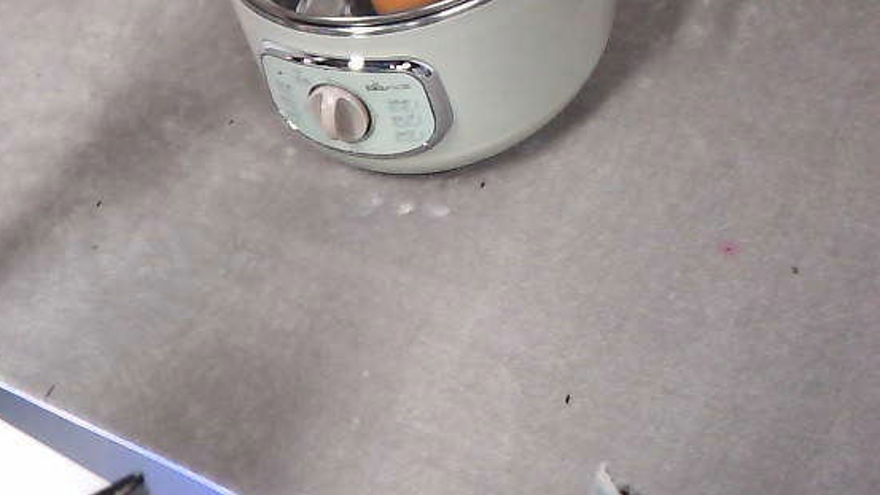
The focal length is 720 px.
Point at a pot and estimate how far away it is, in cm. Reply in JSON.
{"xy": [497, 69], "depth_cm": 40.2}
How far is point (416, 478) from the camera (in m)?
0.41
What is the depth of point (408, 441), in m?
0.42
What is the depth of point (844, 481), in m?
0.35
